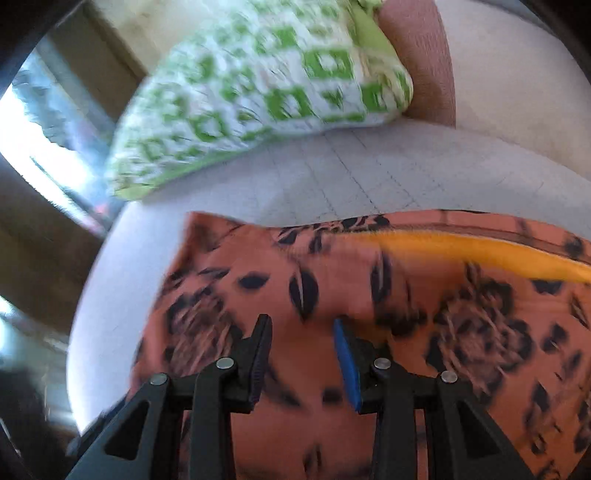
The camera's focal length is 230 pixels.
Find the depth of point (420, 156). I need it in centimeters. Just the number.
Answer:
19.3
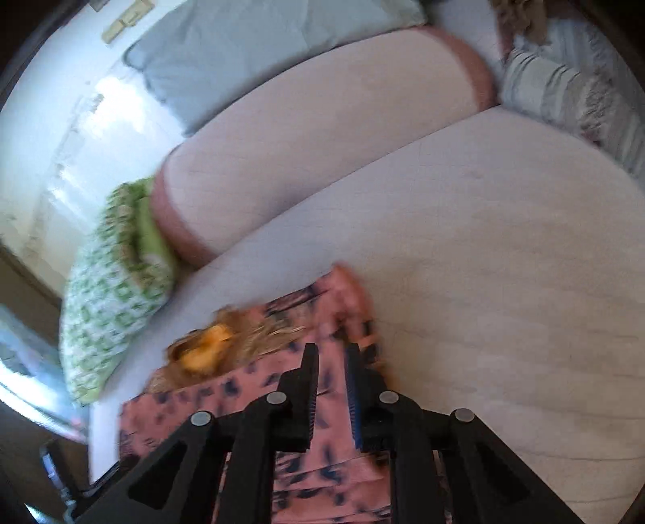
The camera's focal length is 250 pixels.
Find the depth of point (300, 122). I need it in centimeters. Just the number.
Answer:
35.3
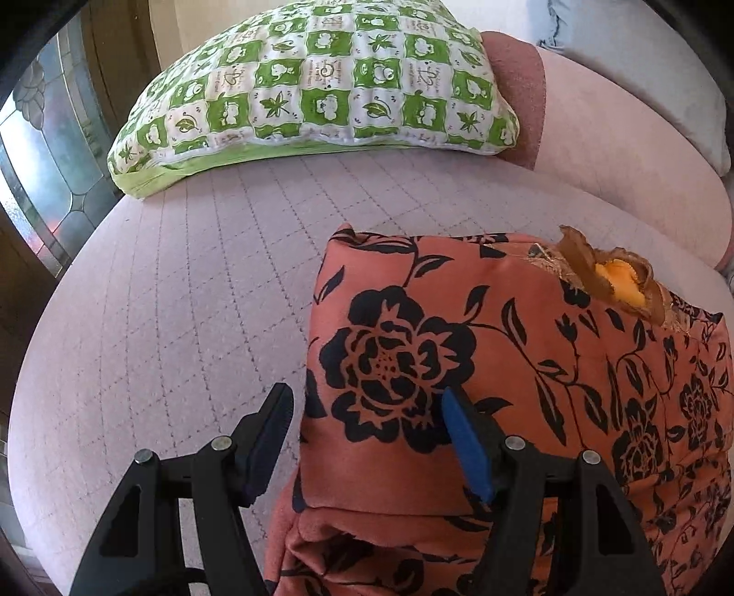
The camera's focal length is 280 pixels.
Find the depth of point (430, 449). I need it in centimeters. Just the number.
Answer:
10.2
